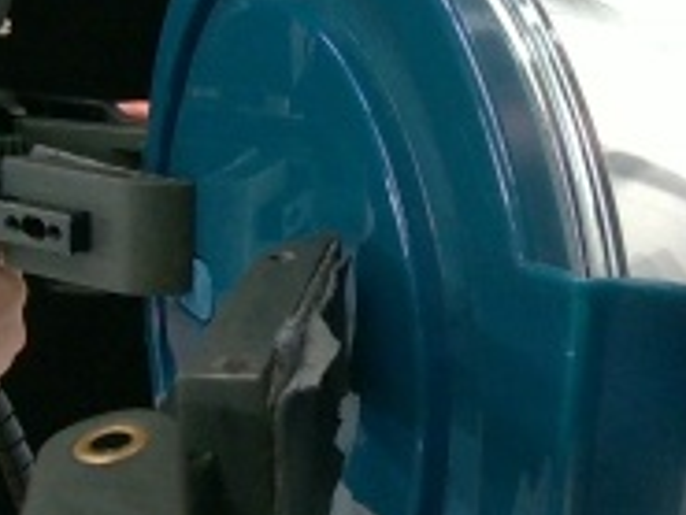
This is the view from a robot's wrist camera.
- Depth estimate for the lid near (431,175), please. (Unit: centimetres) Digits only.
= 8.4
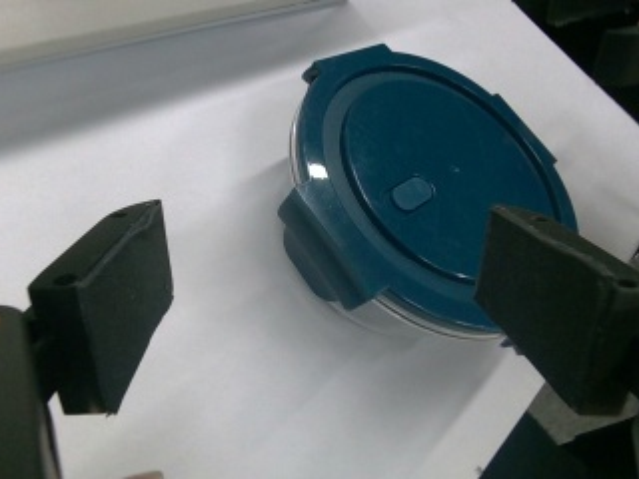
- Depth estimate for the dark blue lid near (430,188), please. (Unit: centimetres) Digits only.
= 18.2
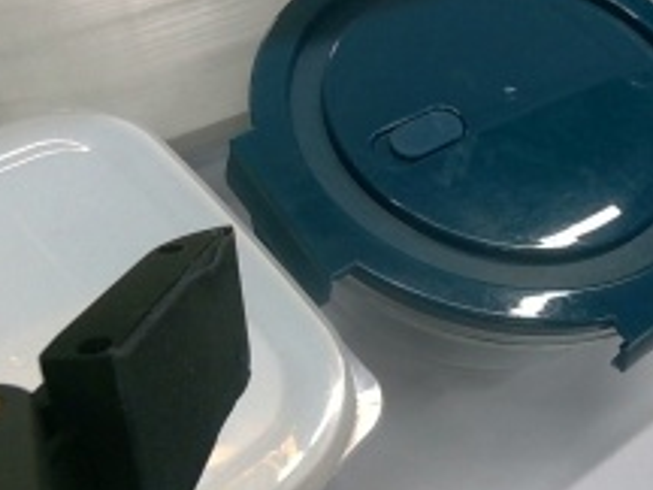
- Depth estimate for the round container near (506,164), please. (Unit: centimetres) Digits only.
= 17.1
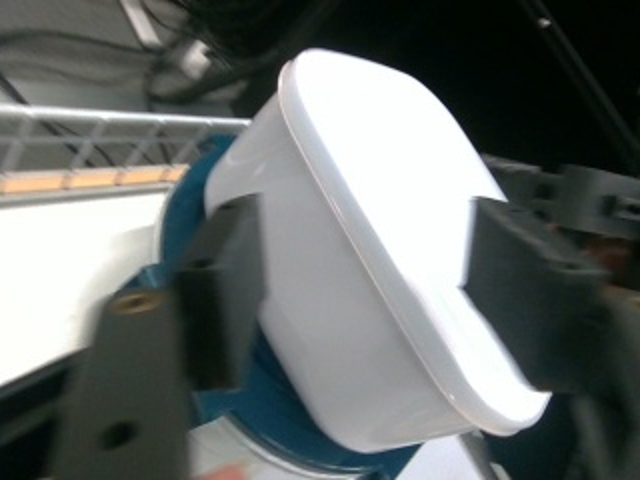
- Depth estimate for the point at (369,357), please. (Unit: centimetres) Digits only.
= 13.2
